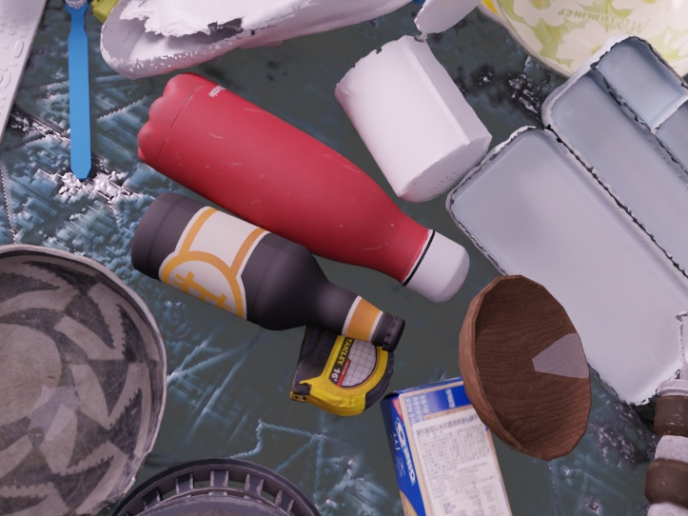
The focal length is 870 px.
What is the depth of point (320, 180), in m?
0.562
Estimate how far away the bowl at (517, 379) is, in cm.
56.0
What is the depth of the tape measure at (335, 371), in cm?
58.6
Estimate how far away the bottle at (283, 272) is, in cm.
57.2
